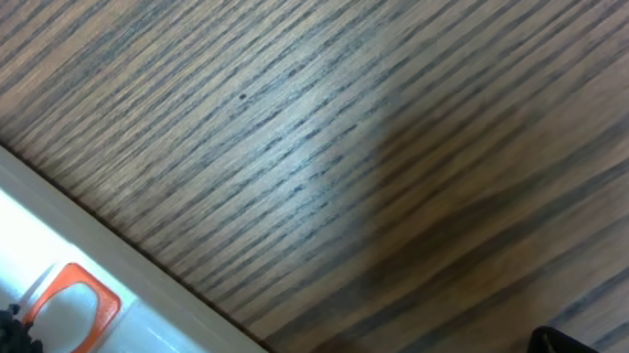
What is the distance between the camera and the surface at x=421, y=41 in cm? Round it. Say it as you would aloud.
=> eleven centimetres
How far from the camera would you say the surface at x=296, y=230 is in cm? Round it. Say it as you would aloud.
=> twelve centimetres
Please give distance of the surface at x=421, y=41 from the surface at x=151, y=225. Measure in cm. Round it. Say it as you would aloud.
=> eight centimetres
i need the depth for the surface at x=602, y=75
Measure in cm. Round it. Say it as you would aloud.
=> eleven centimetres
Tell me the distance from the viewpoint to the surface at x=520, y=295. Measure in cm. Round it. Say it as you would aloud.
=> eleven centimetres
